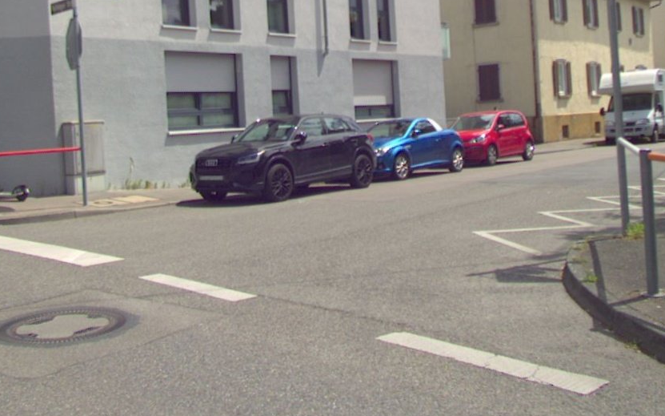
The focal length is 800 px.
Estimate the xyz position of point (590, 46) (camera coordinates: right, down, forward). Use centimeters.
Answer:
(1235, -751, 3832)

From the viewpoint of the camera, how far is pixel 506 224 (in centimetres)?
1008

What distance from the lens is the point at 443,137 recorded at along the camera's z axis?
1913cm

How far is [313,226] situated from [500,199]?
3727 mm

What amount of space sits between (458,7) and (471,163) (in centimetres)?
1571

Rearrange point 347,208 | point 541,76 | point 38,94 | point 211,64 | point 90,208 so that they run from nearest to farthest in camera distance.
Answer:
point 347,208 < point 90,208 < point 38,94 < point 211,64 < point 541,76

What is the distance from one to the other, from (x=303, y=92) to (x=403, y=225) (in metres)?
10.9

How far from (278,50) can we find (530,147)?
8125mm

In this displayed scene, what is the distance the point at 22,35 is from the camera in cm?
1444

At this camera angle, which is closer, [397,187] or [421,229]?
[421,229]

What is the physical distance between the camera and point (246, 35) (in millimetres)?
18988

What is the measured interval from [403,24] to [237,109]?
8.07m

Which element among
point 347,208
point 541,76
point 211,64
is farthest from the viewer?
point 541,76

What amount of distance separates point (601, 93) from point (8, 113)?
2568 centimetres

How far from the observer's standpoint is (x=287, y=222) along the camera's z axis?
36.6 ft

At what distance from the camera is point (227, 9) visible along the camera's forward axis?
61.6 ft

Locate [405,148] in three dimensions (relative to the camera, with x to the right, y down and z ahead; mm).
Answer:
(1634, -1307, 18034)

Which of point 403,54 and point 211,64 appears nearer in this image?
point 211,64

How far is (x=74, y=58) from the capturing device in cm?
1337

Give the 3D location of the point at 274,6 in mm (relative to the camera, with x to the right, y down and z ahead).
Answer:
(-1526, -5105, 20459)

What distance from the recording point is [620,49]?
42.1 m

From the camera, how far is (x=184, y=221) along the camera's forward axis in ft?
38.8

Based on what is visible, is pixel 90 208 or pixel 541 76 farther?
pixel 541 76
